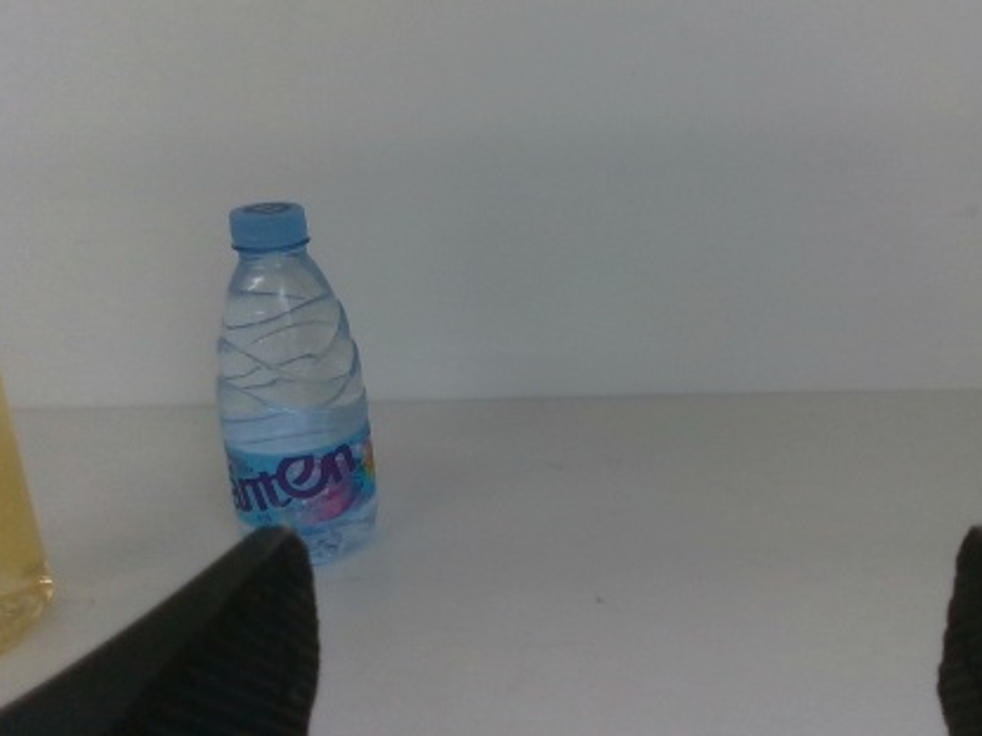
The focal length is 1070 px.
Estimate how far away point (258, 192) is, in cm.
63.1
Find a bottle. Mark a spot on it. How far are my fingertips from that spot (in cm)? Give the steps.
Where the fingertips would meet: pixel (637, 594), depth ≈ 11.9 cm
Bottle: pixel (291, 397), depth ≈ 46.7 cm
Forward = object depth - fingertip depth = 46.7 - 11.9 = 34.8 cm
Right of the fingertips ≈ -13.2 cm
Down from the fingertips ≈ 0.7 cm
Straight-line distance = sqrt(forward^2 + right^2 + down^2) = sqrt(34.8^2 + (-13.2)^2 + 0.7^2) = 37.2 cm
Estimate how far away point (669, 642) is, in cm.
42.7
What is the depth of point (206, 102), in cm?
61.3
